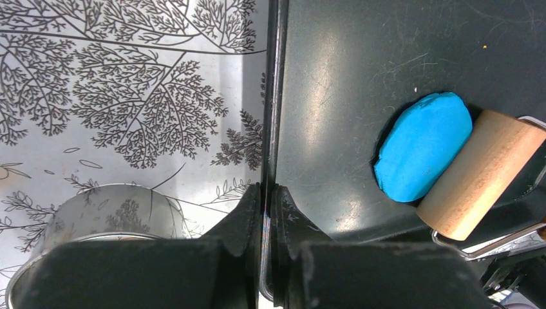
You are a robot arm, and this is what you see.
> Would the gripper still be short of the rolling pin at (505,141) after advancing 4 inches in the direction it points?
no
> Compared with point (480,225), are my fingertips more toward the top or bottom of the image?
The fingertips are closer to the top edge than point (480,225).
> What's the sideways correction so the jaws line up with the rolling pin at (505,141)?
Close to 155 millimetres to the right.
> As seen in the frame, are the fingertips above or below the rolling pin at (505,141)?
In the frame, the fingertips are below the rolling pin at (505,141).
